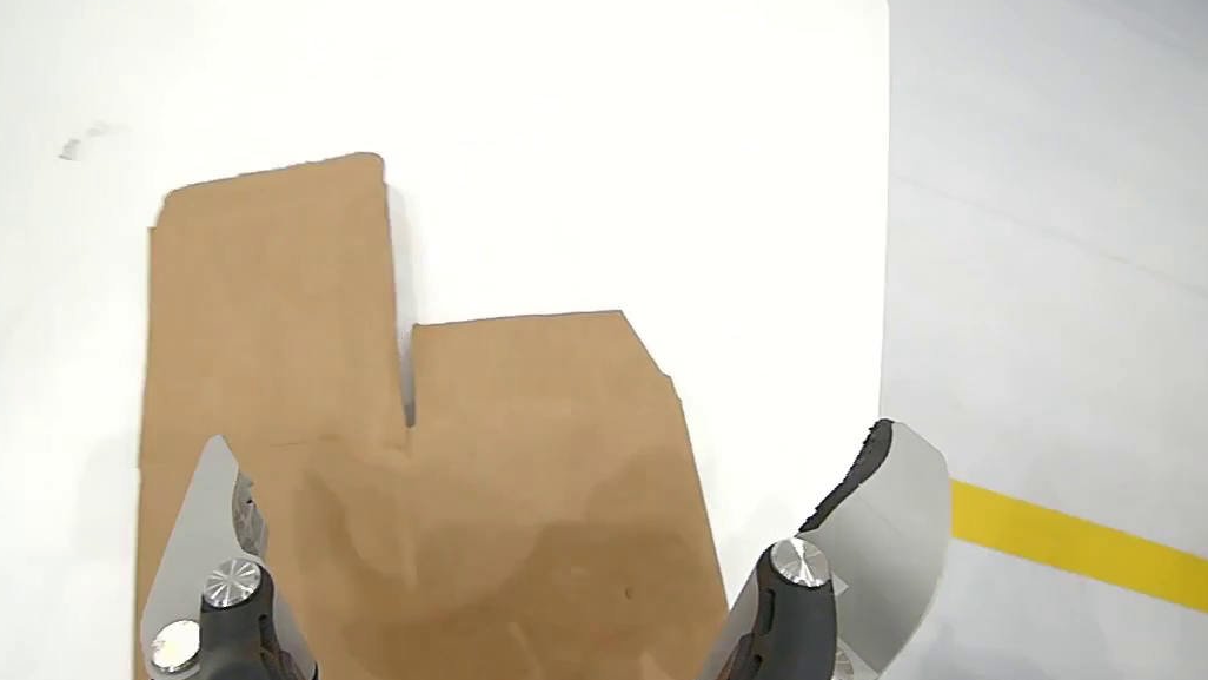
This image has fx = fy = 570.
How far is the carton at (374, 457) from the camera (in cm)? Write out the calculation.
Physical size: about 16.9 cm
Opposite edges: (138, 446), (697, 474)
Size in the image = sqrt((697 - 138)^2 + (474 - 446)^2) = 560 px
Distance from the camera = focal length * physical size / size in the image = 570 * 16.9 / 560 = 17.2 cm
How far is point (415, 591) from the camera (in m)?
0.16
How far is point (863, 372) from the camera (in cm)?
19.5
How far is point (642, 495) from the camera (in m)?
0.17
